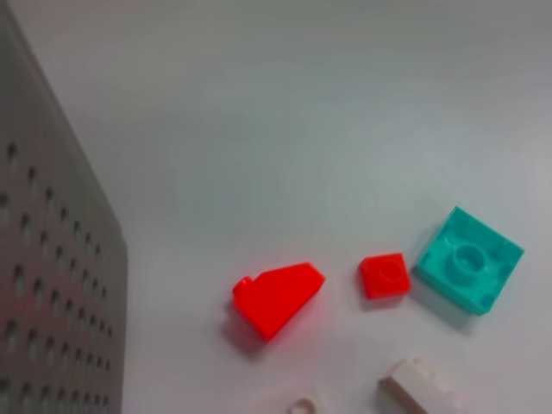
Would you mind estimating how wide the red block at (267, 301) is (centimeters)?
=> 2.0 centimeters
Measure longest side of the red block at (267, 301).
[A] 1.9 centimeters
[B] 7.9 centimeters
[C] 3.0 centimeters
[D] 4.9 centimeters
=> [C] 3.0 centimeters
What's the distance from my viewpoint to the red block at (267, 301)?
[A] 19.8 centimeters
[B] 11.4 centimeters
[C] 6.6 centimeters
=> [A] 19.8 centimeters
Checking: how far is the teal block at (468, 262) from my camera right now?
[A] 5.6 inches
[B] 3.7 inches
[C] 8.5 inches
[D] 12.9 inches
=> [C] 8.5 inches
